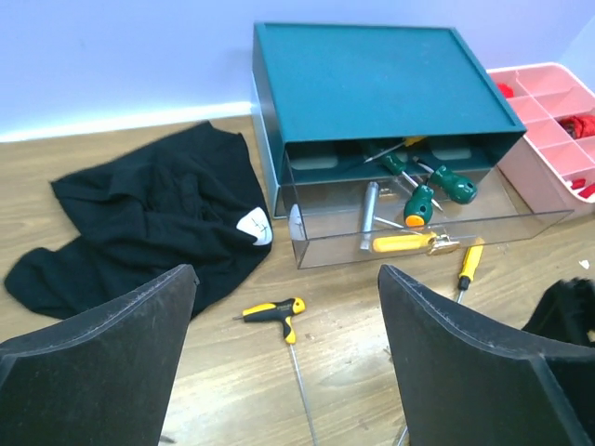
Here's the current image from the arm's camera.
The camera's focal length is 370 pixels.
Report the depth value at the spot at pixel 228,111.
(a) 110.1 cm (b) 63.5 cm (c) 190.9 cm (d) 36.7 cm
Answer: b
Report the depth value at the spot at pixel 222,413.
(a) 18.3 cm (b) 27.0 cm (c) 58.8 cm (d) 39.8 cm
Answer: d
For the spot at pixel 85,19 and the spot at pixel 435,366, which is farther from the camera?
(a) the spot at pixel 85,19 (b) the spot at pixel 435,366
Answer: a
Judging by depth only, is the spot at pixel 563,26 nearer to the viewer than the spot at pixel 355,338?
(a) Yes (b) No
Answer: b
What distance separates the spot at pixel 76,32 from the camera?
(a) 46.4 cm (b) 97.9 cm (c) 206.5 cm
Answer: a
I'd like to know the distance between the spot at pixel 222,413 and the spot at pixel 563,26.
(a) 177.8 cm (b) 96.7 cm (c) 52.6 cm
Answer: b
